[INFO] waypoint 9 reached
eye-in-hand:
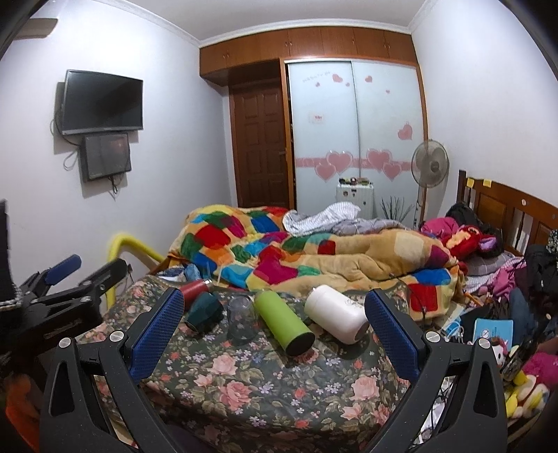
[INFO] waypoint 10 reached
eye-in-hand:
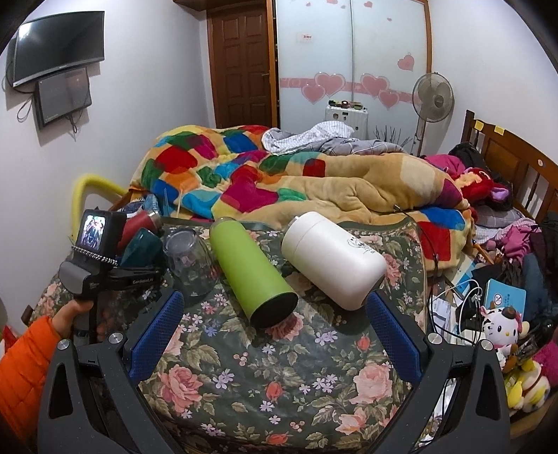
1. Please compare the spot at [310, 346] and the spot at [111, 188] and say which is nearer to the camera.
the spot at [310, 346]
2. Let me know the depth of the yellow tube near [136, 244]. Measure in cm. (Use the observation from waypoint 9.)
134.7 centimetres
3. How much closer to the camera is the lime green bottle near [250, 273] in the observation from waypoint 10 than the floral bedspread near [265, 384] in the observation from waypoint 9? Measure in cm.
6.3 centimetres
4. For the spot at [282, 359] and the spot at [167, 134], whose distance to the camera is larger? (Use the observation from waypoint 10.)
the spot at [167, 134]
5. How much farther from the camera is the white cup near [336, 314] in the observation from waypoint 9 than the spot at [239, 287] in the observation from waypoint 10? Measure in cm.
12.4 centimetres
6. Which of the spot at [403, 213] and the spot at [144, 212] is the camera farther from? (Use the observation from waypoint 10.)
the spot at [403, 213]
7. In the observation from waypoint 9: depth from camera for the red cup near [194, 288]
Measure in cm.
52.6 centimetres
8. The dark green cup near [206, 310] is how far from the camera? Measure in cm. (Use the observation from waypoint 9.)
44.3 centimetres
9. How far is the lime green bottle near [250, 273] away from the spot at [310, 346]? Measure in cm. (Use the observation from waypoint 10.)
11.6 centimetres
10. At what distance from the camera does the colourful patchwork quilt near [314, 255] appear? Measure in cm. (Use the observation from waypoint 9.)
92.5 centimetres
